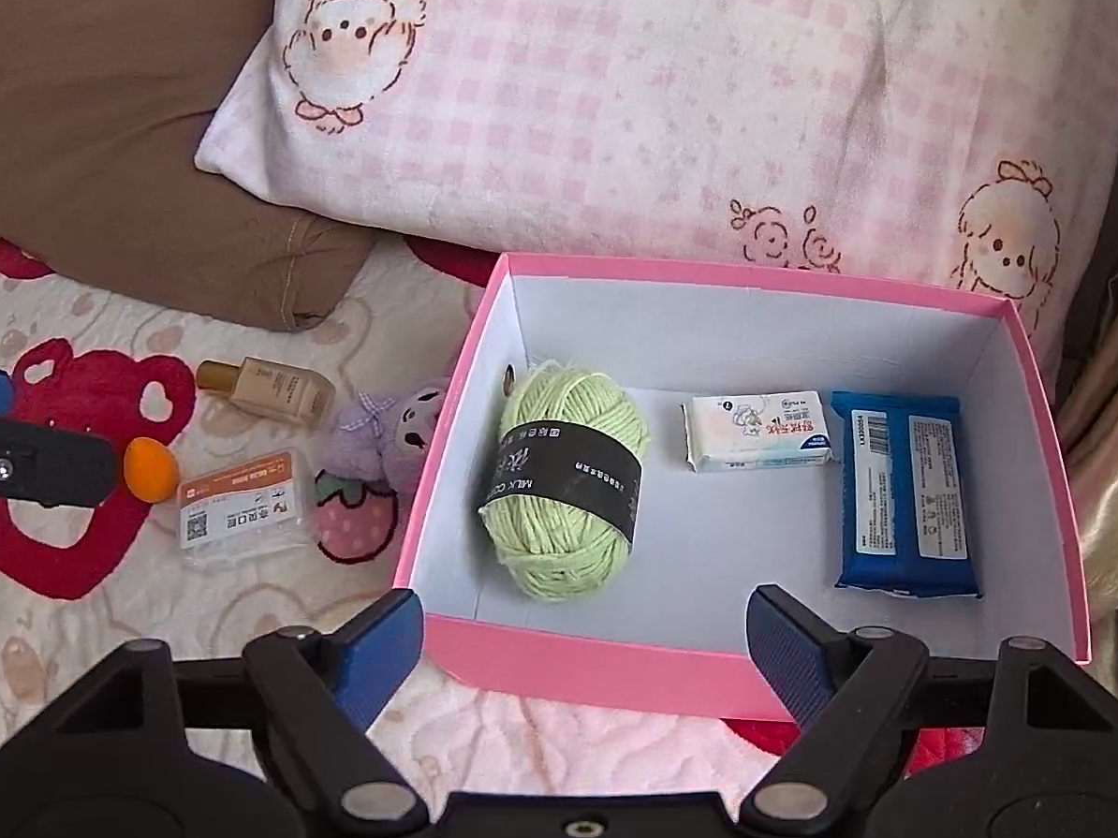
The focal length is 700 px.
How far does the camera sit from the brown pillow at column 124, row 105?
A: 44.9 cm
B: 13.9 cm
C: 25.0 cm
Answer:
A
How far does the camera sit from the pink box?
A: 35.3 cm
B: 7.9 cm
C: 16.7 cm
D: 74.4 cm
Answer:
A
Distance of the blue pack at column 905, row 493 from the lens?
A: 35.8 cm
B: 77.5 cm
Answer:
A
The pink checked pillow at column 685, row 30 is how far from the green yarn ball at column 566, row 472?
A: 14.5 cm
B: 28.8 cm
Answer:
B
What's the distance from my viewpoint to the white tissue pack at column 760, row 433?
A: 38.9 cm
B: 9.9 cm
C: 19.7 cm
D: 77.0 cm
Answer:
A
